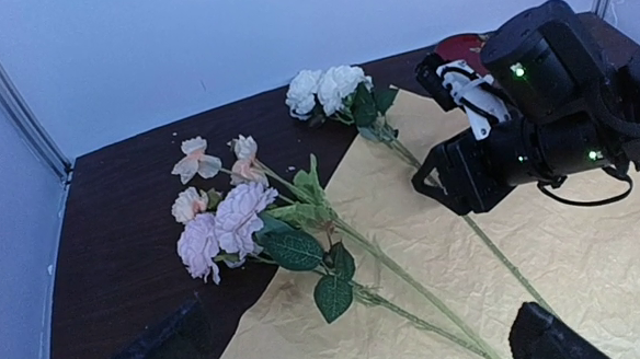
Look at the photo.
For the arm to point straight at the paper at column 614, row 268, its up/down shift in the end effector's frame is 16.8 cm down.
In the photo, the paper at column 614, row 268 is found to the right of the gripper.
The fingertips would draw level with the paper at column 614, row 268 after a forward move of 16.5 cm.
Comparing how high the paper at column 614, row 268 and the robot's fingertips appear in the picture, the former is higher.
